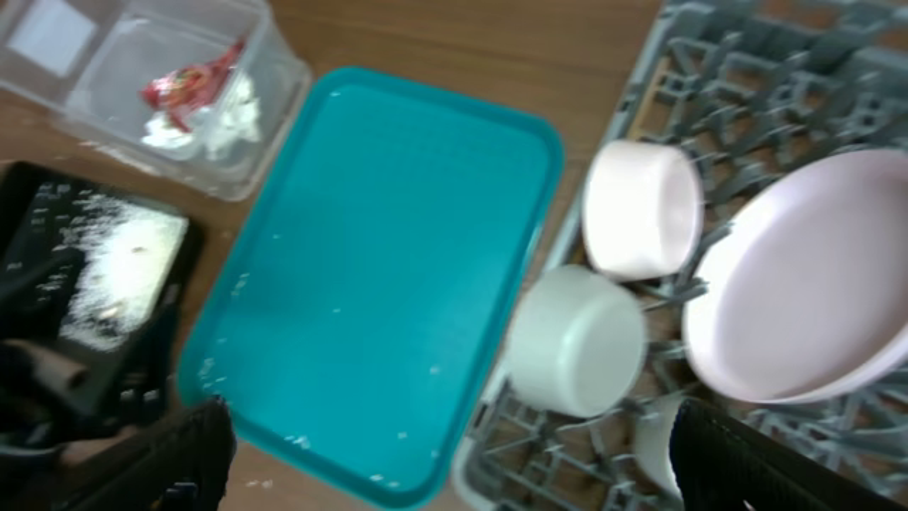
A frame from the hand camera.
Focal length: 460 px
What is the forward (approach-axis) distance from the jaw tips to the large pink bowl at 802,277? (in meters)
The forward offset of the large pink bowl at 802,277 from the gripper's fingertips along the tool axis is 0.23 m.

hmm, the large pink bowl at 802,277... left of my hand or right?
In this image, the large pink bowl at 802,277 sits on the gripper's right.

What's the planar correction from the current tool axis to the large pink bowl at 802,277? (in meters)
The in-plane displacement from the gripper axis to the large pink bowl at 802,277 amounts to 0.26 m to the right and 0.08 m down.

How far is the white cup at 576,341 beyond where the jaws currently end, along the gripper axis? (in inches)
Measured along the approach axis, the fingertips are short of the white cup at 576,341 by 7 in.

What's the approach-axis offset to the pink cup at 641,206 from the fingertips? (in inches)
Only counting the approach direction, the pink cup at 641,206 is forward of the fingertip plane by 9 in.

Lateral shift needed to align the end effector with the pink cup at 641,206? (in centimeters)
Relative to the jaws, the side-to-side position of the pink cup at 641,206 is 13 cm to the right.

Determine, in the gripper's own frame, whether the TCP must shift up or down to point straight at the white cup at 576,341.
In the gripper's own frame, pointing straight at the white cup at 576,341 requires the gripper to move down.

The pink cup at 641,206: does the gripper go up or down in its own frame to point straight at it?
For pointing at the pink cup at 641,206, the required vertical shift in the gripper's frame is down.

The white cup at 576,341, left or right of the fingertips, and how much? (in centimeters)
Measured sideways from the fingers, the position of the white cup at 576,341 is 8 cm to the right.

